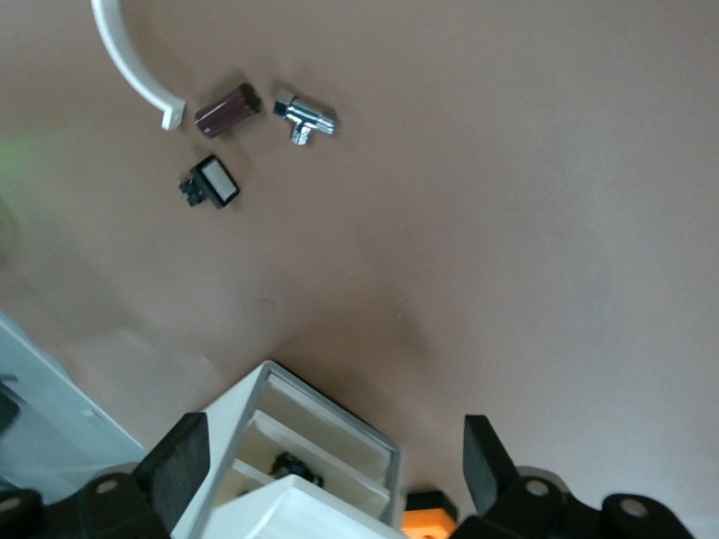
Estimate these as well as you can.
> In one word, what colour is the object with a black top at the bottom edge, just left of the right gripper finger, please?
Orange
> Ranking the surface at (677,191) and the cabinet @ (327,421) by distance from the camera, which comes out farther?
cabinet @ (327,421)
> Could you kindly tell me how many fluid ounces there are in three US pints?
48 US fluid ounces
> dist the cabinet @ (327,421) to the surface at (192,521)? I need it in centimetres. Round it. Just the number.
25
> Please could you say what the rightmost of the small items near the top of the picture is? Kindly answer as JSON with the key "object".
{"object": "shiny metal T-shaped fitting"}
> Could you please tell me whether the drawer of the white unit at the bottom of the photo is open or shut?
It is open
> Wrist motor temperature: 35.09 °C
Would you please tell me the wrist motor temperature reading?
The wrist motor temperature is 35.09 °C.
